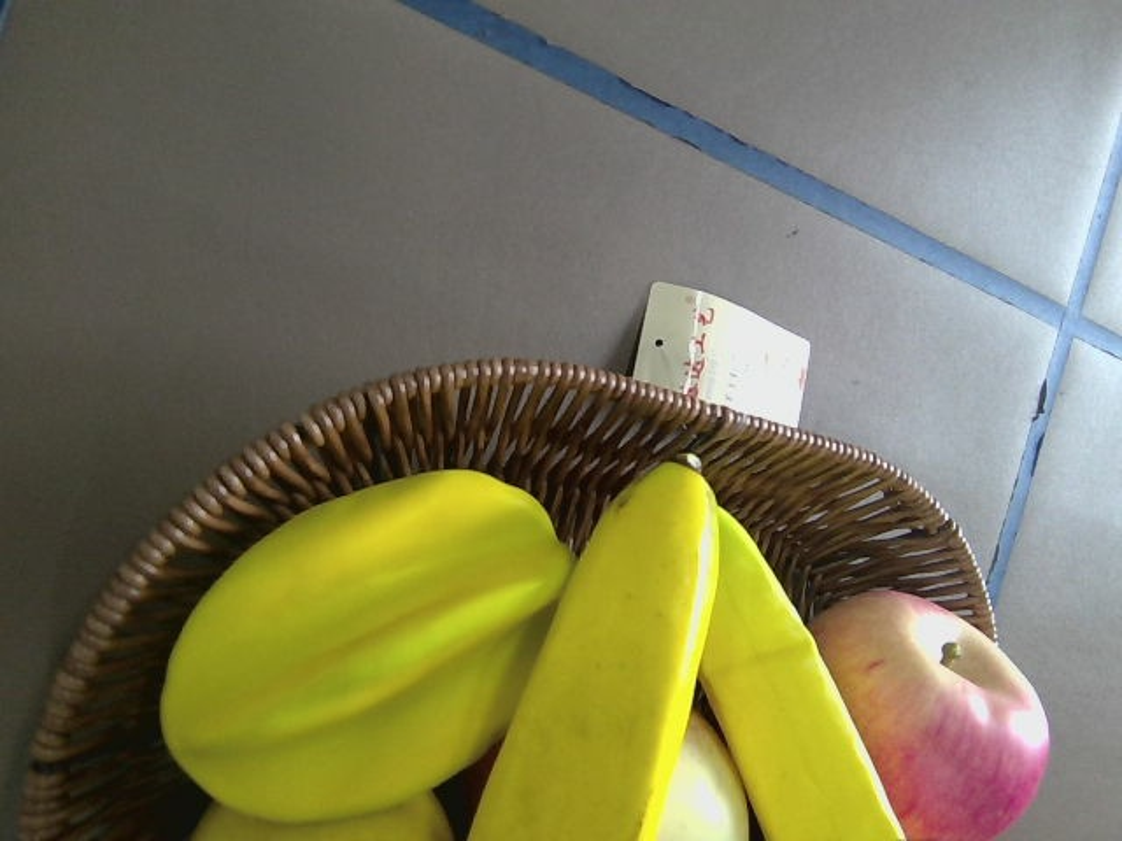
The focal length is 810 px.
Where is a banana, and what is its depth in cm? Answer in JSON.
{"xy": [589, 752], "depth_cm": 17.7}
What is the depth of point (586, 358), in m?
0.266
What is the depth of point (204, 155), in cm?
21.5
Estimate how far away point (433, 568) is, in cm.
19.3
